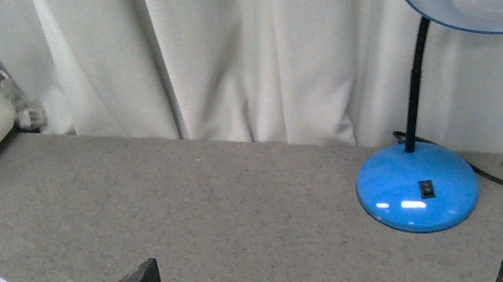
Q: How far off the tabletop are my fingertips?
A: Approximately 28.6cm
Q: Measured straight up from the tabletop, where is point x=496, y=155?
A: Approximately 0.0cm
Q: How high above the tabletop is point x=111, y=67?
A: Approximately 13.4cm
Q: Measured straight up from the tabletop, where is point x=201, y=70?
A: Approximately 11.9cm
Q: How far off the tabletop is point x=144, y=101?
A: Approximately 7.4cm
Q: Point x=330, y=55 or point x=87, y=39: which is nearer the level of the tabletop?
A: Point x=330, y=55
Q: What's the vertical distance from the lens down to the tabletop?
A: Approximately 37.1cm
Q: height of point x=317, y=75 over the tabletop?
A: Approximately 11.7cm
